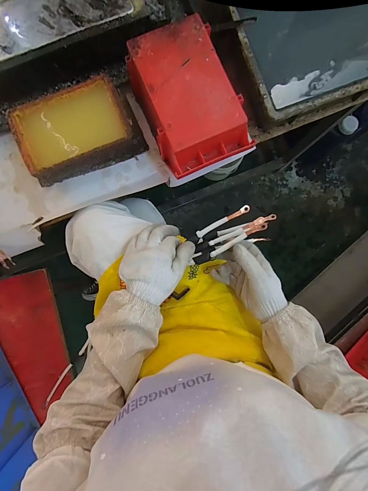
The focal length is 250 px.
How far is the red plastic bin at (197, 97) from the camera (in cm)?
43.5
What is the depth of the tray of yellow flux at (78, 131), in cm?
47.8
